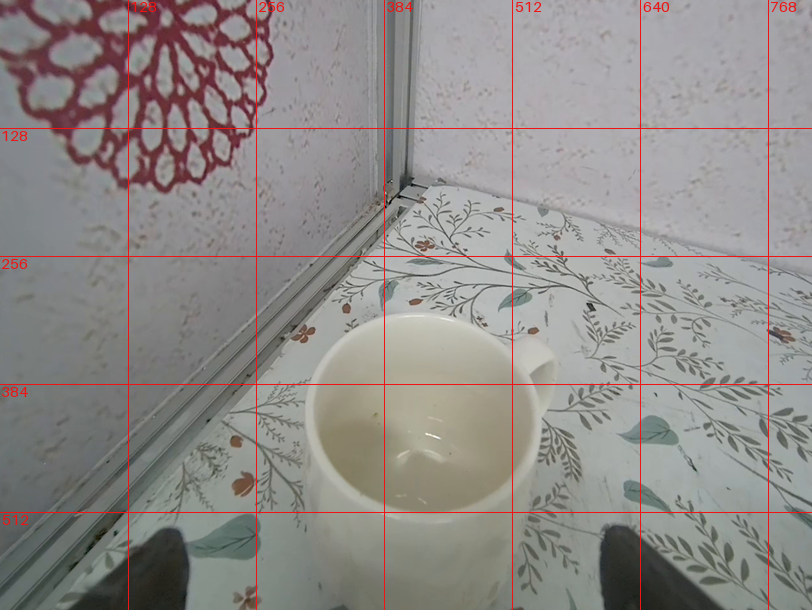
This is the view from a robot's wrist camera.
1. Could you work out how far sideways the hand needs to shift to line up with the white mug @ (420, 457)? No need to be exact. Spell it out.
eleven millimetres to the right
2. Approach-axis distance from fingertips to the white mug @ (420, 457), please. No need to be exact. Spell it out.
one hundred millimetres
